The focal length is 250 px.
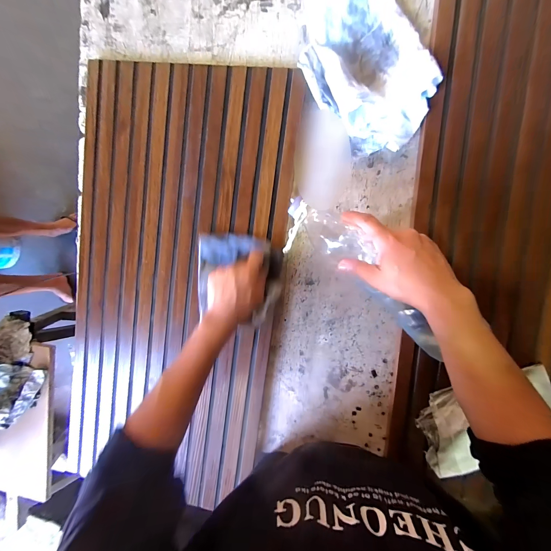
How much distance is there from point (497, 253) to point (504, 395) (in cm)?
21.1

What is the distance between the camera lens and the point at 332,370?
0.429 meters

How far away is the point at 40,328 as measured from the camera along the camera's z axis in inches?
34.02

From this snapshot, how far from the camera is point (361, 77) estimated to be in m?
0.378

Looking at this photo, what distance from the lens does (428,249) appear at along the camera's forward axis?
10.78 inches

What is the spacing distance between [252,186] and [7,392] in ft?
3.228

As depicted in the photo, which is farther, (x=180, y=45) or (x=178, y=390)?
(x=180, y=45)

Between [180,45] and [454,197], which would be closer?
[454,197]

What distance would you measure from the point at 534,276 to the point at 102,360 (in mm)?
719

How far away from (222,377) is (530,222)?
52.8 centimetres

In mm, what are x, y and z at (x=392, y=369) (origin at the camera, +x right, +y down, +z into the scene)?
(193, 154, 412)

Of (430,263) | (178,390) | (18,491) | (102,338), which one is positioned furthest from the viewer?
(18,491)

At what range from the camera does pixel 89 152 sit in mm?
449

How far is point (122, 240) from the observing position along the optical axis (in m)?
0.443

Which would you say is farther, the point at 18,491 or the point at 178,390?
the point at 18,491

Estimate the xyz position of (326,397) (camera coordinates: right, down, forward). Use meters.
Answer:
(0.088, 0.213, 0.437)

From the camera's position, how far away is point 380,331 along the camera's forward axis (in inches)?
16.23

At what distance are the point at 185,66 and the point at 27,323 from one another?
3.024 feet

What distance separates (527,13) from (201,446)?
82.1 cm

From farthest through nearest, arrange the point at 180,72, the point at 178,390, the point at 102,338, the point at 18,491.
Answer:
the point at 18,491 > the point at 102,338 > the point at 180,72 > the point at 178,390

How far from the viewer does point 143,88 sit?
41.7 centimetres

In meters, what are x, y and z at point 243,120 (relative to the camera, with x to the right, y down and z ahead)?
(-0.050, -0.246, 0.398)

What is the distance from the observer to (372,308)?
1.346 ft
